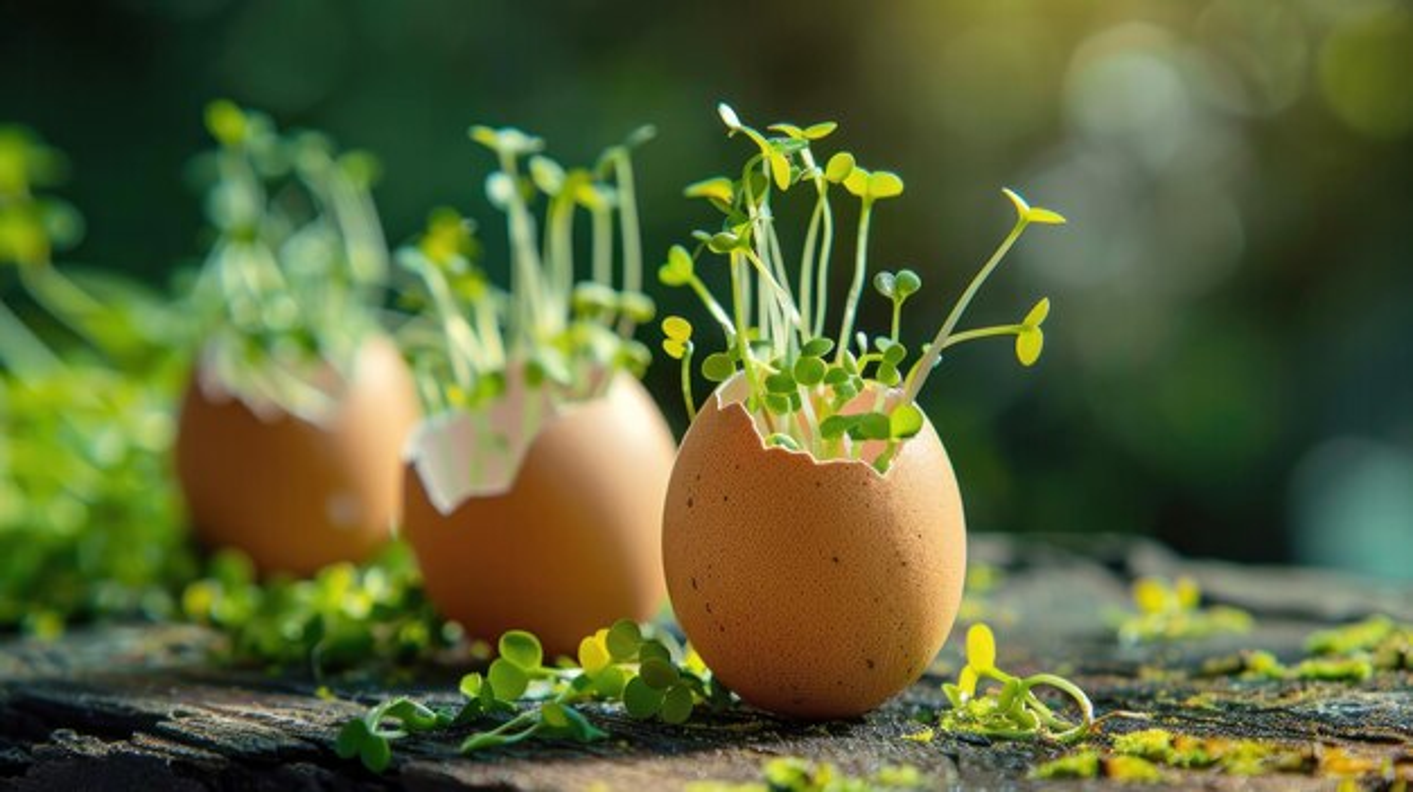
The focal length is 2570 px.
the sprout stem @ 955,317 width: 2 mm
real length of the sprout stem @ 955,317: 32 mm
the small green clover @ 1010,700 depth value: 369 mm
